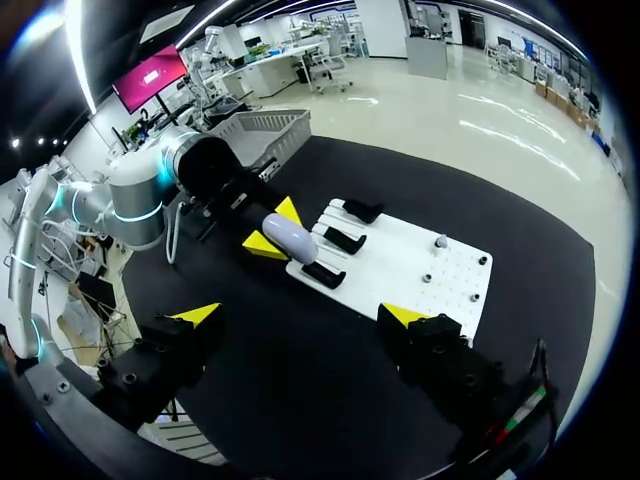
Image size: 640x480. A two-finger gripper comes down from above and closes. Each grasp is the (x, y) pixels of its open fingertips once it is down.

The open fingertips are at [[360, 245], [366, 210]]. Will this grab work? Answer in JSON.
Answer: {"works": false, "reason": "finger_hits_object"}

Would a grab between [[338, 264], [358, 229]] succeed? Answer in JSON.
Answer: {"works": true}

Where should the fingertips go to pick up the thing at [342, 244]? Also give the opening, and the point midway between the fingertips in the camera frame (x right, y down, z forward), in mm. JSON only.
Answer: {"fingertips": [[338, 256], [351, 233]], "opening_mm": 42, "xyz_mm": [56, 16, 312]}

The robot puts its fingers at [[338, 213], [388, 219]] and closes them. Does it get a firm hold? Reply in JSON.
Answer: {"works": true}

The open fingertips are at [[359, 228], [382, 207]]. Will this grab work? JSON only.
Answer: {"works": true}

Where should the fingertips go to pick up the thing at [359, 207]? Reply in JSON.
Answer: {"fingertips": [[355, 230], [370, 201]]}

